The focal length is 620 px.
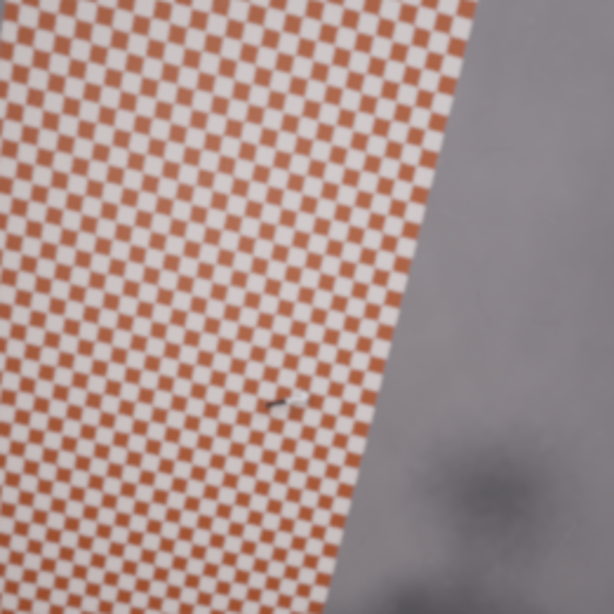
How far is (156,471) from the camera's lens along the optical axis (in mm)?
311

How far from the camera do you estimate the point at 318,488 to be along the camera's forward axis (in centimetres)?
30.8

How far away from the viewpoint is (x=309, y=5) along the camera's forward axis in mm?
310

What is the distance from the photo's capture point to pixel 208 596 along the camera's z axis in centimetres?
31.0

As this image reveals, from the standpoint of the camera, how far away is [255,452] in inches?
12.19

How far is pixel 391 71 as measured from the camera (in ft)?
1.01

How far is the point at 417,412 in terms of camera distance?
0.31 metres

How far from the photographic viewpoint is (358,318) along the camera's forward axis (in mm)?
308
